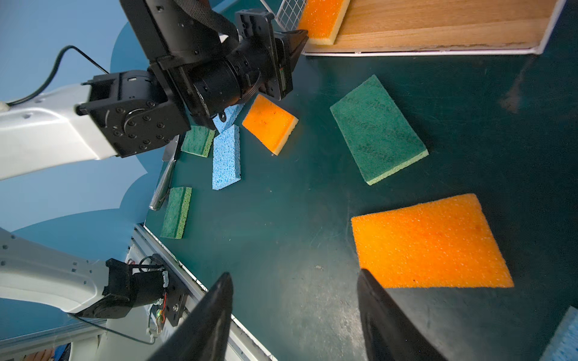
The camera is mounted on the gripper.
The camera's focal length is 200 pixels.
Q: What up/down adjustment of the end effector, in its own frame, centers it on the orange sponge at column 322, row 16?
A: 147 mm up
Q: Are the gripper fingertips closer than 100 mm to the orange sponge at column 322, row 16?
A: Nope
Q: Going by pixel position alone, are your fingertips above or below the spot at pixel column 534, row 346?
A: Above
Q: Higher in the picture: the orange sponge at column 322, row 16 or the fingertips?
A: The orange sponge at column 322, row 16
